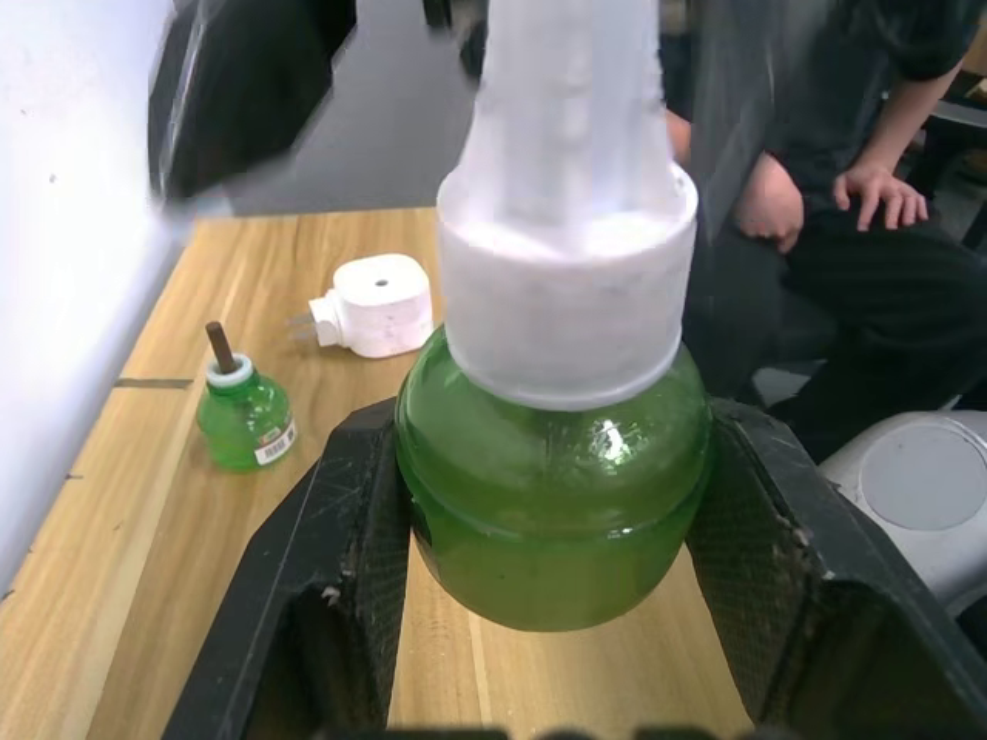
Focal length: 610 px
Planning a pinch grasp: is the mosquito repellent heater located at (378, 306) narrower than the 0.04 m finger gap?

No.

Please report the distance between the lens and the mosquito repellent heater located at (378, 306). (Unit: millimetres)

Somewhere near 360 mm.

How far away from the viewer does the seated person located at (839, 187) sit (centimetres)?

I'd say 92.8 cm.

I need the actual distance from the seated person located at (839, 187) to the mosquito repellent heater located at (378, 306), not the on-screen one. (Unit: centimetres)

That's roughly 85.7 cm.

